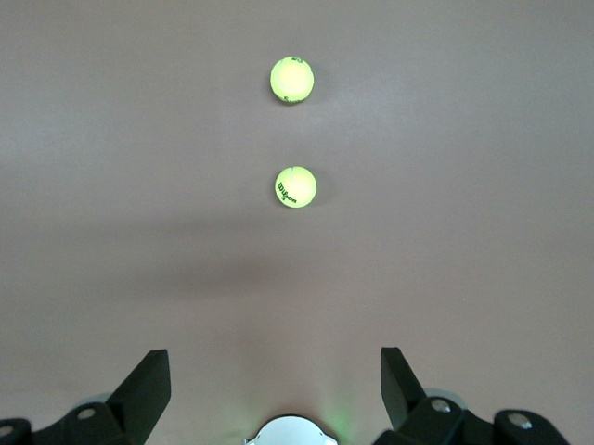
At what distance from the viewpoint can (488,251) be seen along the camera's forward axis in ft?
2.134

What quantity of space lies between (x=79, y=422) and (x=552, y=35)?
76.5cm

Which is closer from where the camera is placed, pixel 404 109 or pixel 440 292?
pixel 404 109

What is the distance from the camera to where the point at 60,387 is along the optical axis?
2.317 ft

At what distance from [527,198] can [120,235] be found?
2.397 ft

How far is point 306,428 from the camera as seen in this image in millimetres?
704

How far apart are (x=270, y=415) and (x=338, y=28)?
72.8 cm

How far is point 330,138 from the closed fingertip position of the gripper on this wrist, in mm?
497

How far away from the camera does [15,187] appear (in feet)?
2.054

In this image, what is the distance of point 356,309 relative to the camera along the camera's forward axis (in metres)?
0.673

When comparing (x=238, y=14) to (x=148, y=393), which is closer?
(x=148, y=393)

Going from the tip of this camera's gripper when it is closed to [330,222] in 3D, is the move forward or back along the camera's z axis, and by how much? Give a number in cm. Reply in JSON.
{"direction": "forward", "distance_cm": 47.7}

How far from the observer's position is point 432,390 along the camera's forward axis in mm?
708

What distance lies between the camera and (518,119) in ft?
1.983

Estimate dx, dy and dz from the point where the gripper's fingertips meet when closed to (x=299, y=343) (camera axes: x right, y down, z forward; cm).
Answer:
(1.1, 16.9, 52.3)

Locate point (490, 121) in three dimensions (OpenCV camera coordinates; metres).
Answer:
(0.325, -0.174, 0.605)

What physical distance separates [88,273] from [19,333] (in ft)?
0.626

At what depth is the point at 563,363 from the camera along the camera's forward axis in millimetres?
696

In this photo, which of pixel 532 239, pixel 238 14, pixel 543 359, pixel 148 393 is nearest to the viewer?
pixel 148 393

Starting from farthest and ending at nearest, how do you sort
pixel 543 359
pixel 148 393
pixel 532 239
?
1. pixel 543 359
2. pixel 532 239
3. pixel 148 393

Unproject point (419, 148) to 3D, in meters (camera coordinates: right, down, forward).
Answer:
(0.207, -0.129, 0.614)

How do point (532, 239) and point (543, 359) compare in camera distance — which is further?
point (543, 359)

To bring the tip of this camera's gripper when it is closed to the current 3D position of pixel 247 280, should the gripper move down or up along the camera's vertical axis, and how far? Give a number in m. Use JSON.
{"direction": "down", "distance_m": 0.044}

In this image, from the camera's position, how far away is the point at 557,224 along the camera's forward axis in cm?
64.1

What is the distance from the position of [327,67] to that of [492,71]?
27.4 centimetres

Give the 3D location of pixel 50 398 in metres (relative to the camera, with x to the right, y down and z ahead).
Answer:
(-0.496, 0.349, 0.711)

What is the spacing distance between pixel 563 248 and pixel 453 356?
0.284m
